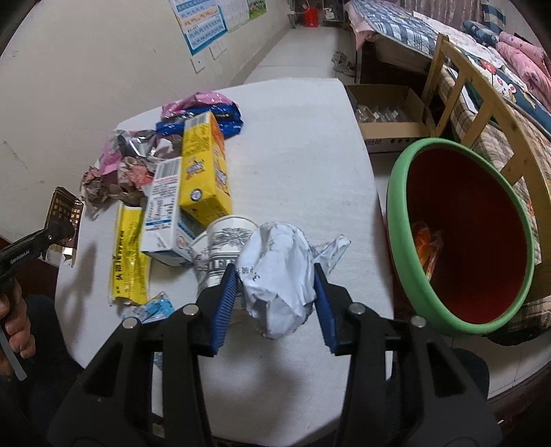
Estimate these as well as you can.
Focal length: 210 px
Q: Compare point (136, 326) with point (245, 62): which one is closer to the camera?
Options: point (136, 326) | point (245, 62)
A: point (136, 326)
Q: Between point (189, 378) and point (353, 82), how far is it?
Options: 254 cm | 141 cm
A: 141 cm
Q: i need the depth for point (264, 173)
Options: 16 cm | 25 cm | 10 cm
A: 25 cm
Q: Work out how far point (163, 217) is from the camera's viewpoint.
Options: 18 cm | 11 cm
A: 18 cm
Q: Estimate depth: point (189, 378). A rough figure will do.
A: 4 cm
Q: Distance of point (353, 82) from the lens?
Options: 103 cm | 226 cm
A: 103 cm
